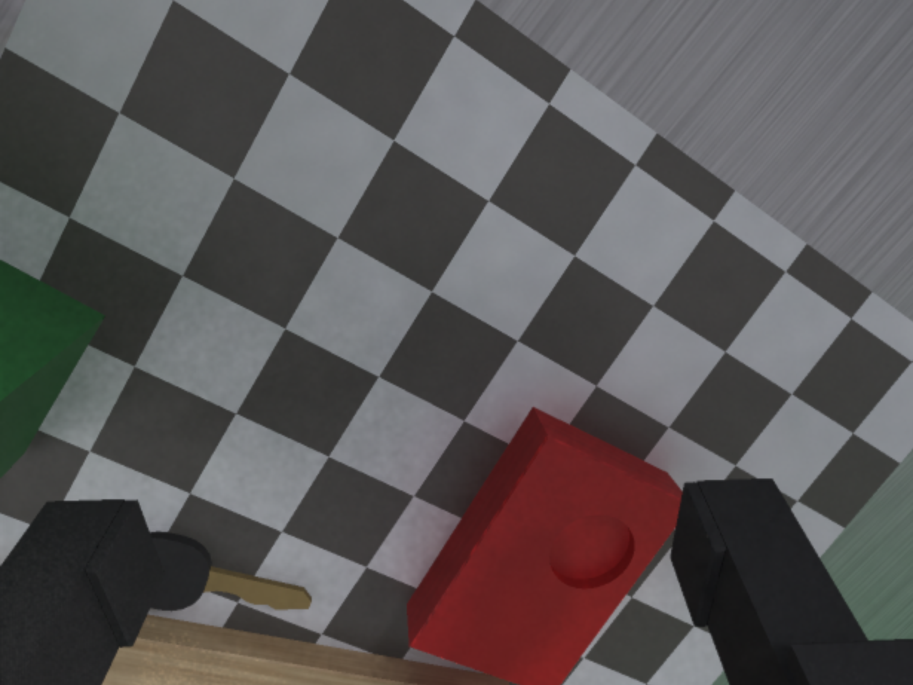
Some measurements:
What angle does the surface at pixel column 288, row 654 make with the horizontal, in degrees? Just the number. 90
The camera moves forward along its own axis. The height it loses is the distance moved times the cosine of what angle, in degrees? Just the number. 21
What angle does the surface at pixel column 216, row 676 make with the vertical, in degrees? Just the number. 90
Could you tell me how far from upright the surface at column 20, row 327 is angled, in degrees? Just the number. 0
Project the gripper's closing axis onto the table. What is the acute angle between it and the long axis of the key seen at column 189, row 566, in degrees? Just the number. 23
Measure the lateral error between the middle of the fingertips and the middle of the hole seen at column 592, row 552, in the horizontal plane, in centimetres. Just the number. 6
